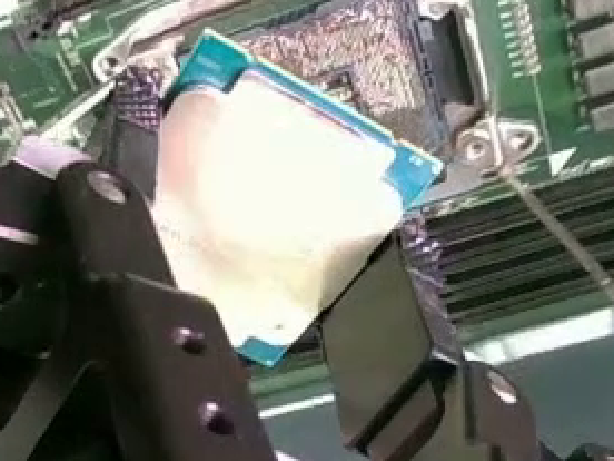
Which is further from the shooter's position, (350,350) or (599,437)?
(599,437)

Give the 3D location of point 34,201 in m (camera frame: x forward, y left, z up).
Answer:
(0.107, 0.034, 0.004)

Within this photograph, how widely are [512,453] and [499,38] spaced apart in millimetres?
147

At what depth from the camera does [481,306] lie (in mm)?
270

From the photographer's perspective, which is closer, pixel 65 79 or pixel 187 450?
pixel 187 450

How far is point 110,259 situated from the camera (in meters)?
0.094

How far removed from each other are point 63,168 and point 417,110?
13.8 centimetres

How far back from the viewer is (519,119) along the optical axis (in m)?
0.240

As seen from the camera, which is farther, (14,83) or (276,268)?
(14,83)

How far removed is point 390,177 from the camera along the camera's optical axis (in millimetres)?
147

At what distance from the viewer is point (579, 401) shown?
0.828ft

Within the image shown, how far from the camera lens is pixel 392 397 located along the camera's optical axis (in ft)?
0.431

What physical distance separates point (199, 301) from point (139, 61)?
0.470 feet

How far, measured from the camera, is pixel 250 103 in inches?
5.41

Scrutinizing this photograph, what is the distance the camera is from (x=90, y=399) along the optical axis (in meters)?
0.087

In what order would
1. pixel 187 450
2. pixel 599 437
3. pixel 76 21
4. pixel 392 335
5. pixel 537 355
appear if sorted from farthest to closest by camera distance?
pixel 537 355
pixel 599 437
pixel 76 21
pixel 392 335
pixel 187 450

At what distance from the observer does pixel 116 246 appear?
0.318 ft

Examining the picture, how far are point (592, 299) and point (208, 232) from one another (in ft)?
0.524

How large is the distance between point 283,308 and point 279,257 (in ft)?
0.038

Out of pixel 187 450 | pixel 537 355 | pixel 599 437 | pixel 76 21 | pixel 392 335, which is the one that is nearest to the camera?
pixel 187 450

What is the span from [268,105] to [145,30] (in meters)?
0.093

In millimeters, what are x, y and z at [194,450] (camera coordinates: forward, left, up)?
(71, 9, -18)

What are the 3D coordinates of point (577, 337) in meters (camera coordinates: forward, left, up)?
(0.273, -0.079, -0.032)
